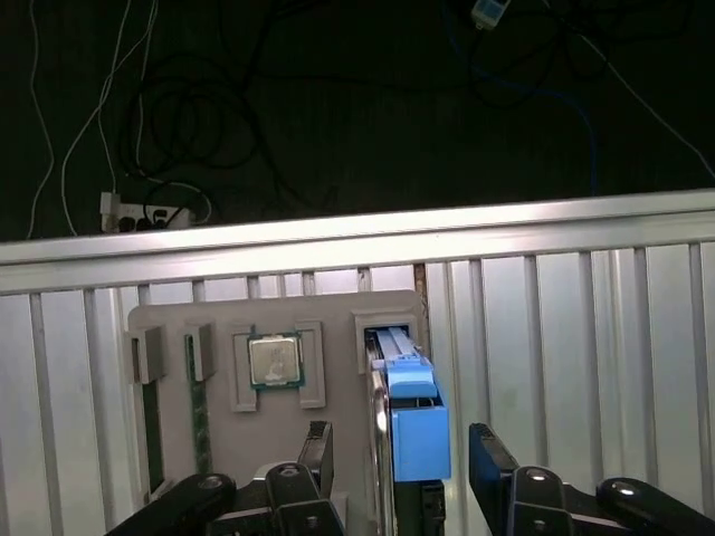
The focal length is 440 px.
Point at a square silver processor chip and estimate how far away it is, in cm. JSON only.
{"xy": [274, 356], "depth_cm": 29.7}
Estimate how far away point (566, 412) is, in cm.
31.8
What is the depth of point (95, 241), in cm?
31.5
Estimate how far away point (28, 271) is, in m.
0.32
